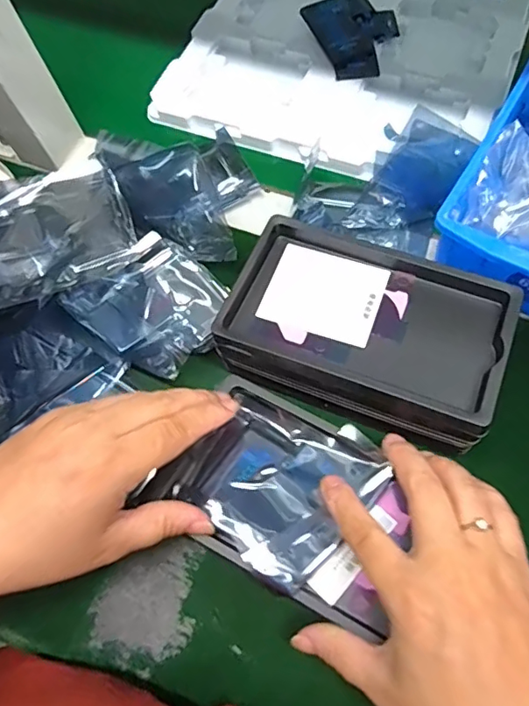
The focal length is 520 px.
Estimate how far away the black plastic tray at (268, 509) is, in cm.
29.3
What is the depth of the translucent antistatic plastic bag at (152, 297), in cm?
35.5
